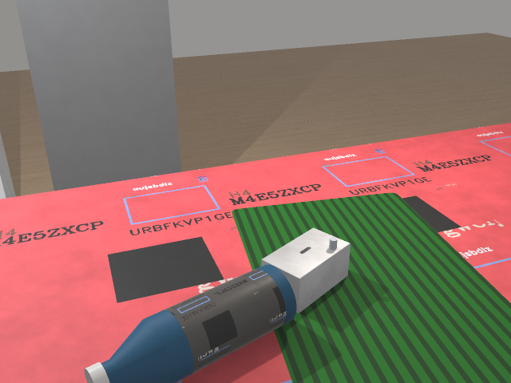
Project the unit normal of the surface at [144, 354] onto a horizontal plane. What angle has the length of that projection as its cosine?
44 degrees.
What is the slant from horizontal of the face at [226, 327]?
60 degrees.
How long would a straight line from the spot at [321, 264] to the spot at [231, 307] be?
14.1 centimetres.
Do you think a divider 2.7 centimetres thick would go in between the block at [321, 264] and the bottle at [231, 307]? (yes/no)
No.
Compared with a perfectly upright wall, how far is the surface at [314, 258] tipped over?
90 degrees.
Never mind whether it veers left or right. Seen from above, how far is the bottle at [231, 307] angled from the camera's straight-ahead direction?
53 degrees.
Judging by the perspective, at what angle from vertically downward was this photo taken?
64 degrees.
